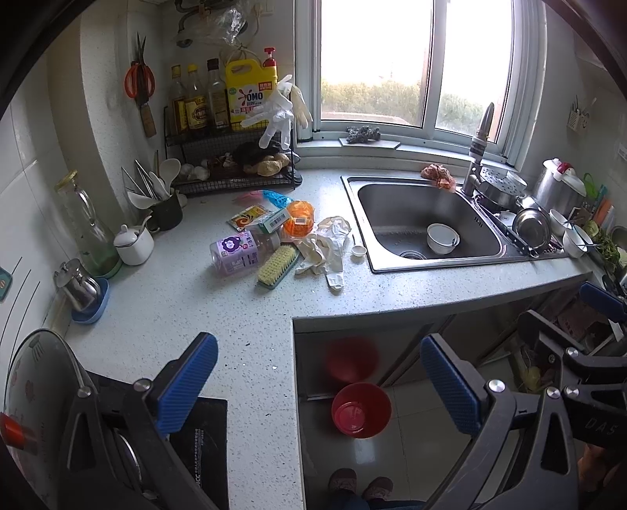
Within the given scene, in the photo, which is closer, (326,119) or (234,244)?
(234,244)

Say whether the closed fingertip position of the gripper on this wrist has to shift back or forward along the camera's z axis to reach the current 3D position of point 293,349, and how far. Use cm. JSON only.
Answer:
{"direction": "forward", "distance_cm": 19.6}

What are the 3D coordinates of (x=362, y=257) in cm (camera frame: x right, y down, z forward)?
(8.7, -1.0, 45.4)

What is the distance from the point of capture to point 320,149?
2.296 ft

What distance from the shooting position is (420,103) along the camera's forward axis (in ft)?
2.271

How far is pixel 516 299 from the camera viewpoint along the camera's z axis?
0.406m

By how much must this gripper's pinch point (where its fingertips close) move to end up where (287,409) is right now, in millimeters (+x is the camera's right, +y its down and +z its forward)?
(-39, 154, 135)

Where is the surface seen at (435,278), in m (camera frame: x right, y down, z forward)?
(0.226, 0.029, 0.418)

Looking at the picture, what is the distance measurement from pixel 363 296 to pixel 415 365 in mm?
499

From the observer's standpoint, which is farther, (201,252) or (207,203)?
(207,203)

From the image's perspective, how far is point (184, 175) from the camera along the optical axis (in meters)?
0.587

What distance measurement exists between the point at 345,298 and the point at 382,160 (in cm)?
55.8

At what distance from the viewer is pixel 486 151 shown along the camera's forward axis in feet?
2.676

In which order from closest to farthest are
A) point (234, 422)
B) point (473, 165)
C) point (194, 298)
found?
1. point (234, 422)
2. point (194, 298)
3. point (473, 165)

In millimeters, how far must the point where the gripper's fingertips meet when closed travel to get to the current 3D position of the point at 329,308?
249

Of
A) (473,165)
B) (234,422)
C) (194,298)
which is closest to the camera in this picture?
(234,422)

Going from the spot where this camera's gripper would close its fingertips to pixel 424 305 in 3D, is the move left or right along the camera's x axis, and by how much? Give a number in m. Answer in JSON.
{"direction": "right", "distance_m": 0.185}

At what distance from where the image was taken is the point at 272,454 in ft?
0.724

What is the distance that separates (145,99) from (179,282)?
1.585 feet

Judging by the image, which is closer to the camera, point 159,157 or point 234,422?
point 234,422

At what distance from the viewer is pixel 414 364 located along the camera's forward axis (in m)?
0.692

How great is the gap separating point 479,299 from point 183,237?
659mm

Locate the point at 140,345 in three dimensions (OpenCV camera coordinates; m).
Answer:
(-0.304, 0.142, 0.308)

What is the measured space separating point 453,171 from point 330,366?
0.812 metres

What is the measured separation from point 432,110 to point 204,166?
82.2cm

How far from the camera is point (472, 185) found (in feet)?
2.106

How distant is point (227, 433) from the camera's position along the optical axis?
23.5 cm
